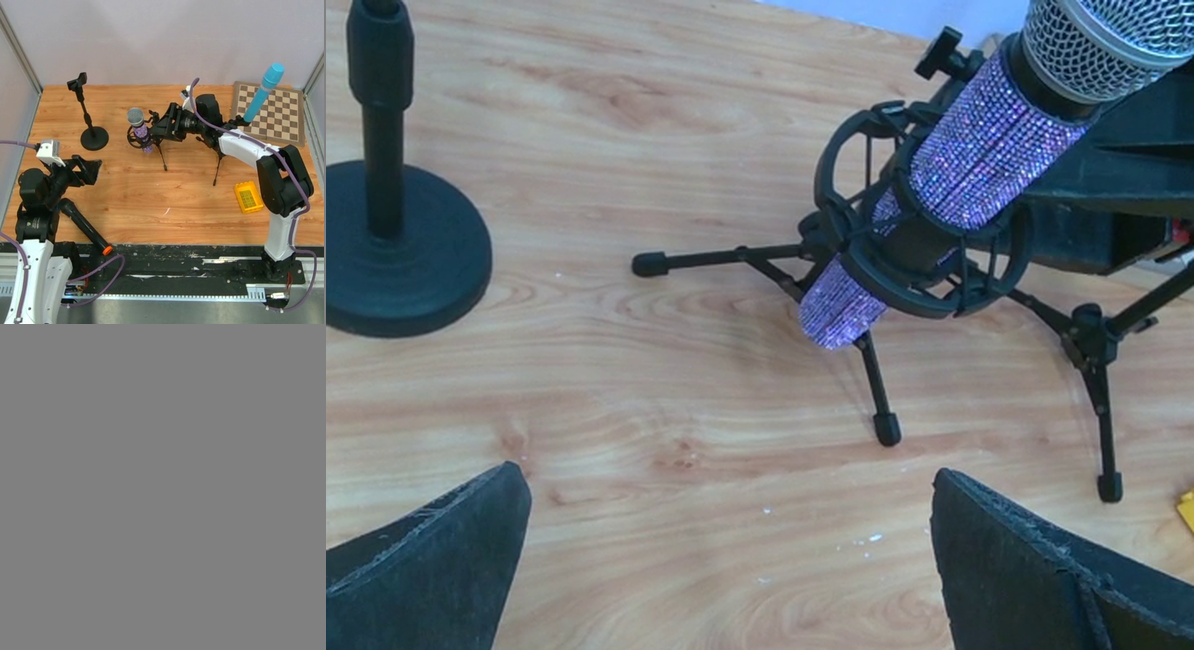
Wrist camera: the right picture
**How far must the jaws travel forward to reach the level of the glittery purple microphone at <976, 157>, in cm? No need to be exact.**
Estimated 14 centimetres.

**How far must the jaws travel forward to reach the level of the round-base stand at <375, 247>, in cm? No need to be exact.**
Estimated 21 centimetres.

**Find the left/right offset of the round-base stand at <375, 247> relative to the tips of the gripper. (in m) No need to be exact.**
About 0.18 metres left.

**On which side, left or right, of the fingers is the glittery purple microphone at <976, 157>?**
Right, as far as I can tell.

